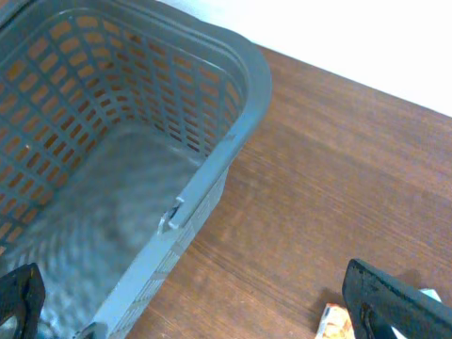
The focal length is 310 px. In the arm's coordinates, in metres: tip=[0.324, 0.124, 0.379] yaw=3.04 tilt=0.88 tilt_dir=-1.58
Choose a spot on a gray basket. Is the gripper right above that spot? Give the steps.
Gray basket: at (74, 135)
Going straight down, the gripper lands at: (224, 300)
Offset right in the image ≈ -0.226 m
Offset up in the image ≈ 0.239 m
Image right, in the arm's axes = (cos(yaw), sin(yaw)) = (cos(3.04), sin(3.04)) = (-0.995, 0.101)
Image up, in the arm's axes = (-sin(yaw), cos(yaw)) = (-0.101, -0.995)
Move = offset right × image right + offset up × image up = -0.226 × (-0.995, 0.101) + 0.239 × (-0.101, -0.995) = (0.201, -0.261) m
Target = tip + move = (0.324, 0.124) + (0.201, -0.261) = (0.525, -0.137) m
Length of the move = √(0.201² + (-0.261)²) = 0.329 m
Lined up (within 0.02 m)? 0.329 ≥ 0.02, so no
